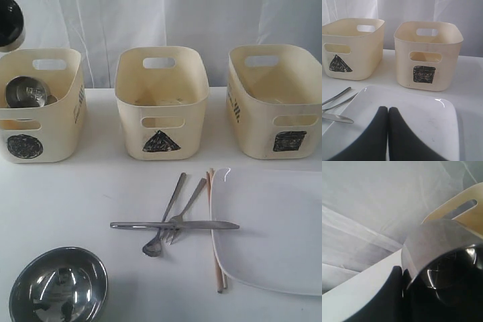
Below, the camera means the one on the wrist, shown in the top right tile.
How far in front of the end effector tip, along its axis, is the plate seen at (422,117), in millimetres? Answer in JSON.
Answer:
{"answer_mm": 206}
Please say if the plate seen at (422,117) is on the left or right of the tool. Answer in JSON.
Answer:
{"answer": "right"}
